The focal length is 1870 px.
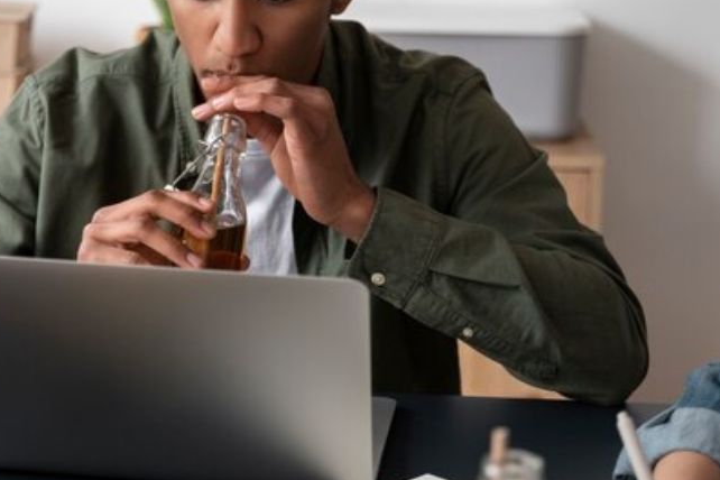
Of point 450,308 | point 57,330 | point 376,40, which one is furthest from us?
point 376,40

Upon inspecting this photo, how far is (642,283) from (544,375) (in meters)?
1.86

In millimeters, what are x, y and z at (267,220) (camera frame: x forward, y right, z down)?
(2135, -105, -22)

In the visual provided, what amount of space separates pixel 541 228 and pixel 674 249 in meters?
1.72

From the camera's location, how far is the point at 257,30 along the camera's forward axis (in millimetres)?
1985

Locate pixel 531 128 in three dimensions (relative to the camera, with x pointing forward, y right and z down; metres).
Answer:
(3.42, 0.31, -0.20)

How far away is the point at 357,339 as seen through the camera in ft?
4.81

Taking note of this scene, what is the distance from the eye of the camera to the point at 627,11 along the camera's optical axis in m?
3.61

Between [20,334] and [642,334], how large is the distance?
2.44 feet

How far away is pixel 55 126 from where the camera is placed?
2.12m

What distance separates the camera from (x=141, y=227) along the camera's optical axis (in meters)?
1.70

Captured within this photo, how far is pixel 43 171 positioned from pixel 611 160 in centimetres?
181

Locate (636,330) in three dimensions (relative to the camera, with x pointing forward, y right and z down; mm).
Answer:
(1995, 289, 94)

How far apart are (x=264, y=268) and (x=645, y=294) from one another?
177cm

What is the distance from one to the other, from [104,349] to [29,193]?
0.63 meters

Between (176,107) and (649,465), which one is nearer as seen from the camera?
(649,465)

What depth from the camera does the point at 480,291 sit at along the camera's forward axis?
6.26ft

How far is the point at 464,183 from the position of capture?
2155mm

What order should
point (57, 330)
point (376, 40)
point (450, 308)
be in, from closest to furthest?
1. point (57, 330)
2. point (450, 308)
3. point (376, 40)

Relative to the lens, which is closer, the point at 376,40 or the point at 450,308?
the point at 450,308

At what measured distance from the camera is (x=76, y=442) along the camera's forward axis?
5.16 ft

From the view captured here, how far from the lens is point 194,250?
5.74 feet
